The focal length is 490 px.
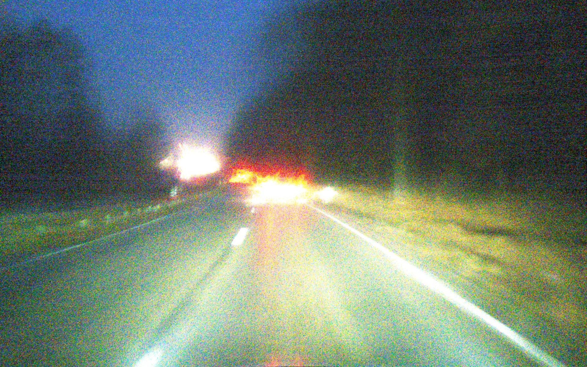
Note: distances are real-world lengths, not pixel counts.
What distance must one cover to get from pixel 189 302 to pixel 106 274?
2587 millimetres

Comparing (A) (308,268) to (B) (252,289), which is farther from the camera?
(A) (308,268)

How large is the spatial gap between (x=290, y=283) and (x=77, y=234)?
8991 mm

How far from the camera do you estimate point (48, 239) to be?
12.5 m

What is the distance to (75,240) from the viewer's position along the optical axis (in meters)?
13.1

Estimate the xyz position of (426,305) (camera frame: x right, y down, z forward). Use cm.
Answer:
(169, 157, 653)

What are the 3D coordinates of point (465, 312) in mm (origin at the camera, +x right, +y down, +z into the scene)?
(2101, 1574, 6194)

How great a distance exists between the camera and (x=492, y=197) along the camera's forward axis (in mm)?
18080

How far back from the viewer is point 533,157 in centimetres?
1627

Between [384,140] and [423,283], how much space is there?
21.3 meters

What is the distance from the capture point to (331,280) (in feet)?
25.7

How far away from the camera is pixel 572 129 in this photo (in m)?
12.9

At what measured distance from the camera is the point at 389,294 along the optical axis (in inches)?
271

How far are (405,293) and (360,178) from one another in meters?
34.6

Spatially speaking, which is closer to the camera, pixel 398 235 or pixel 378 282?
pixel 378 282

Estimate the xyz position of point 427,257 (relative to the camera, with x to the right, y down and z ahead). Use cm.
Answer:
(262, 150, 1003)

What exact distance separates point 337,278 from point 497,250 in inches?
149

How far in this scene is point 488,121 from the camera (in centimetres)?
1626

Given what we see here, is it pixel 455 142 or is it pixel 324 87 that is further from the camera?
pixel 324 87

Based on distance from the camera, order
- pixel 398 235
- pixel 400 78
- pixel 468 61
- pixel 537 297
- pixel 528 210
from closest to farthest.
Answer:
pixel 537 297 → pixel 398 235 → pixel 528 210 → pixel 468 61 → pixel 400 78

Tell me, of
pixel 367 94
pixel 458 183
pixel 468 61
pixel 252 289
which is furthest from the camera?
pixel 367 94

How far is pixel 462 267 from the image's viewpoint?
8097 millimetres

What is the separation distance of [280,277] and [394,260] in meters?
3.17
